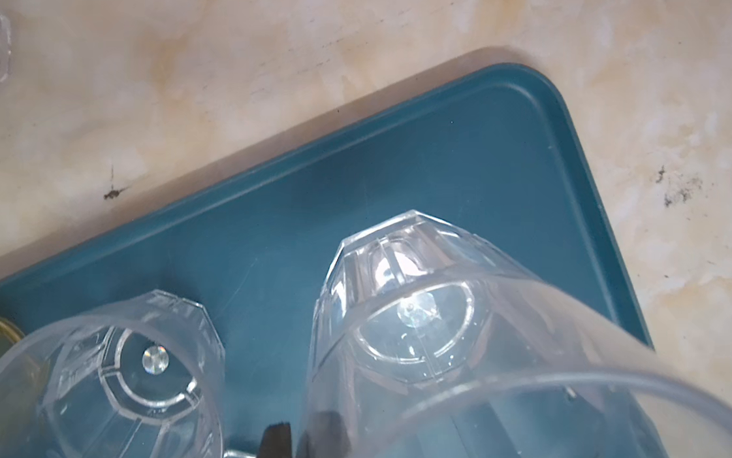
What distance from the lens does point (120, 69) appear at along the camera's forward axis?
0.682ft

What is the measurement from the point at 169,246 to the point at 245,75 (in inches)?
3.71

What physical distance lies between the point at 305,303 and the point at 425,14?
16.1cm

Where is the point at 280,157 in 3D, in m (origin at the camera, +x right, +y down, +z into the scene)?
(-0.045, -0.035, 0.222)

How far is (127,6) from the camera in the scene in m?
0.206

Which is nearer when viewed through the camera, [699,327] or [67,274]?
[67,274]

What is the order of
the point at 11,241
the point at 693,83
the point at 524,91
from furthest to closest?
the point at 693,83 → the point at 524,91 → the point at 11,241

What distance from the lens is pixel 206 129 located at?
22.1 centimetres

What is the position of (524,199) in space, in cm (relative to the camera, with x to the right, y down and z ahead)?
(8.5, -1.6, 26.2)

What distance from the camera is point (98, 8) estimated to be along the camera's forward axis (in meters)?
0.203

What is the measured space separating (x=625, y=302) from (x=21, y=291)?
33.0 cm

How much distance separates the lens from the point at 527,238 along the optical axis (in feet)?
0.867

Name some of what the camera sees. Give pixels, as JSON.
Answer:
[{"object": "clear faceted tumbler", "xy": [445, 371]}]

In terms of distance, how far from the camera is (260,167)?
22.0cm

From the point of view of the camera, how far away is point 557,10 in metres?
0.261

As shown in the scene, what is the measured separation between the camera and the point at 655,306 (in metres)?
0.290

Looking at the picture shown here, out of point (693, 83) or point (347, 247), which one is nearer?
point (347, 247)

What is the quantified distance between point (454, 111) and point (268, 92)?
10.1 centimetres
